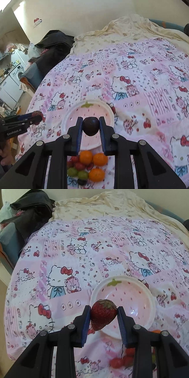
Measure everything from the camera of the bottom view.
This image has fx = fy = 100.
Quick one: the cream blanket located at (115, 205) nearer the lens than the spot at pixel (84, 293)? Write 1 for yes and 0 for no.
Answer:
0
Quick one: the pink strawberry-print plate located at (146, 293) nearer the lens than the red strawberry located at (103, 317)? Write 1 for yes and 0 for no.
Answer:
0
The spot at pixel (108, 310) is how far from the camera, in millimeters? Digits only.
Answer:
105
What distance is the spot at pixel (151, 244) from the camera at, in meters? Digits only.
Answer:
0.430
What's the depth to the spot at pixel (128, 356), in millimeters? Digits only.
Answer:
180
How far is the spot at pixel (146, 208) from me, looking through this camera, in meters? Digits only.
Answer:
0.795
